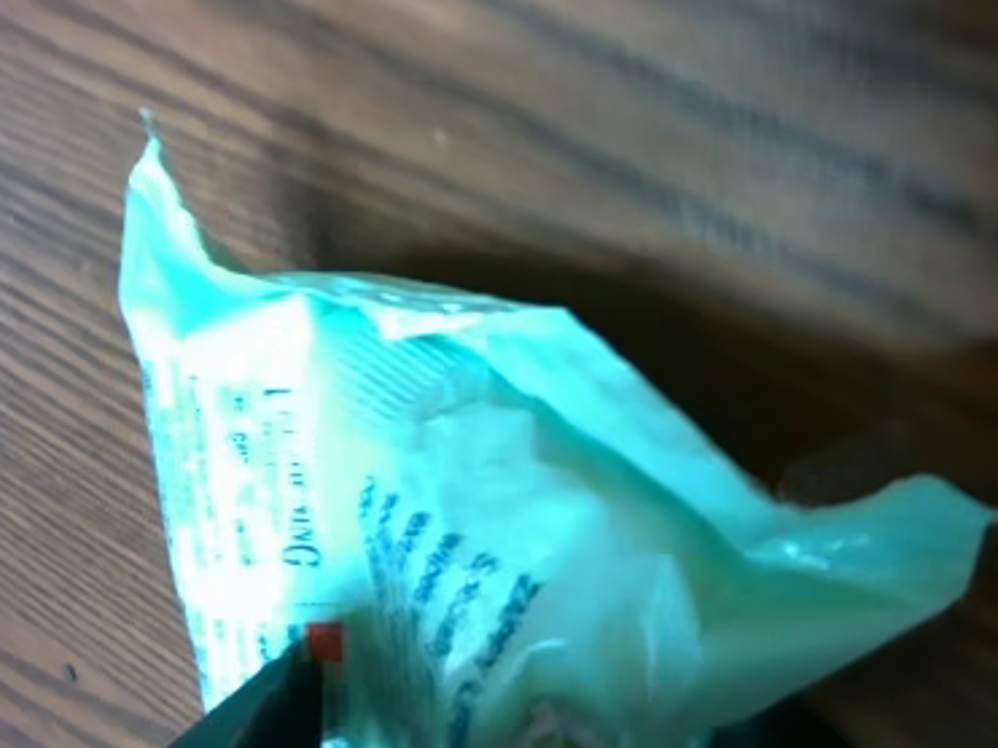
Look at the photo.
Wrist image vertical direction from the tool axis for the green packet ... up
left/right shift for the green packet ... left 0.007 m
